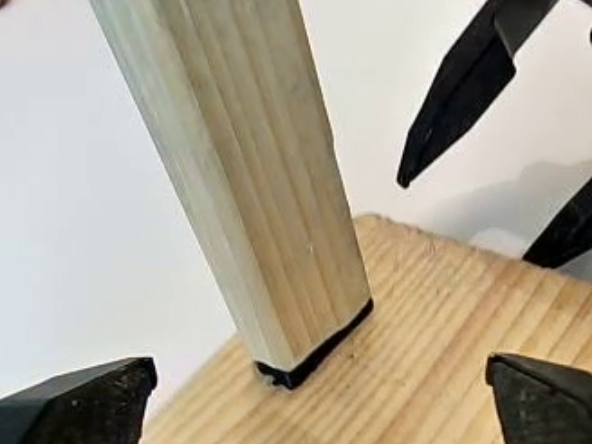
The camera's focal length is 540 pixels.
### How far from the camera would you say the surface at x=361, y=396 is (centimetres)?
14.6cm.

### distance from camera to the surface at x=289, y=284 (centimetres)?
14.3cm.

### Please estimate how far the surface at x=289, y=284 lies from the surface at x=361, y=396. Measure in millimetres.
38mm.

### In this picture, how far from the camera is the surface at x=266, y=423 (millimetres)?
146mm.

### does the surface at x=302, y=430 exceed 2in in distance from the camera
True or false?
True.

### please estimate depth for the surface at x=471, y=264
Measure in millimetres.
175mm.

